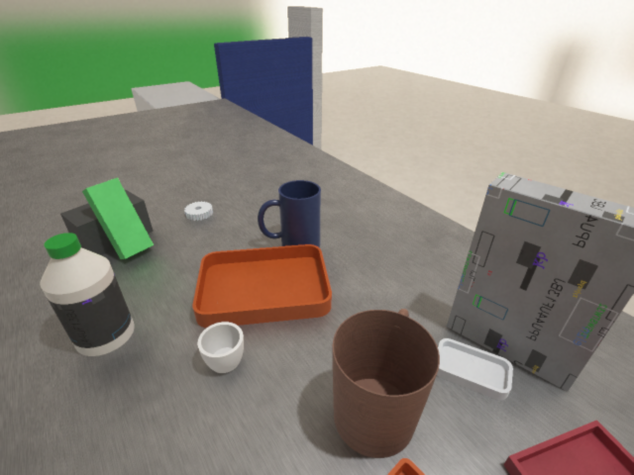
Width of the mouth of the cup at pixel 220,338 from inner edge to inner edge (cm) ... 4.3
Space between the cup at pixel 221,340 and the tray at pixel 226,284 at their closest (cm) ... 2.9
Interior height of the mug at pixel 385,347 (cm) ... 10.5
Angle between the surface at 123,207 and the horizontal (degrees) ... 62
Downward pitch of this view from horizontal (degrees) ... 35
